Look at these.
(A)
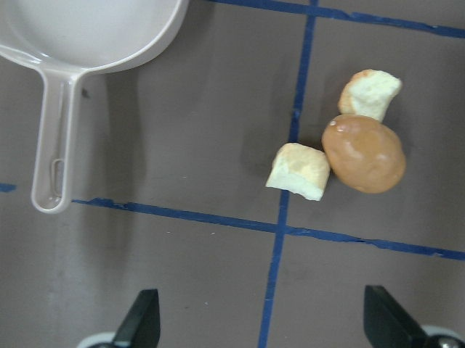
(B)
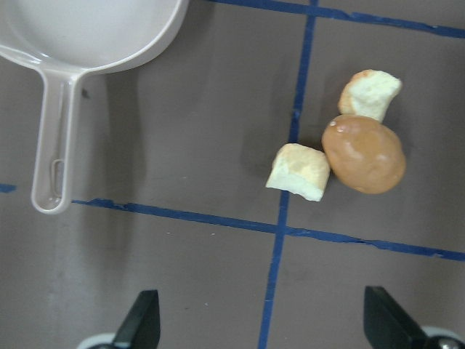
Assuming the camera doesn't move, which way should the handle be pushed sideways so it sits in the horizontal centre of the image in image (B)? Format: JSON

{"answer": "right"}

